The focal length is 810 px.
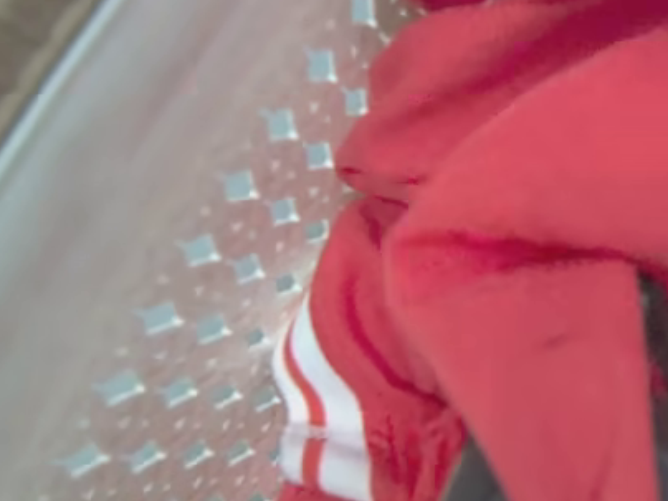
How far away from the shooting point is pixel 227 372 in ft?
0.625

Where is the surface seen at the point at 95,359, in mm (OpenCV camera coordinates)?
(-38, 18, 158)

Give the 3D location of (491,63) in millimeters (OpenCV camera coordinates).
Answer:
(25, -31, 133)

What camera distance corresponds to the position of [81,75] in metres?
0.127

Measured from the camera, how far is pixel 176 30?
0.443 ft

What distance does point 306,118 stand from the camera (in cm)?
16.5

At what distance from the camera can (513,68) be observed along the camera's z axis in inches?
5.19

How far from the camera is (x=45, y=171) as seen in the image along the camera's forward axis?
13.1 cm

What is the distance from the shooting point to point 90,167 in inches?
5.38

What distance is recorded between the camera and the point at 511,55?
131mm

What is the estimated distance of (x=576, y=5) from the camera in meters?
0.121
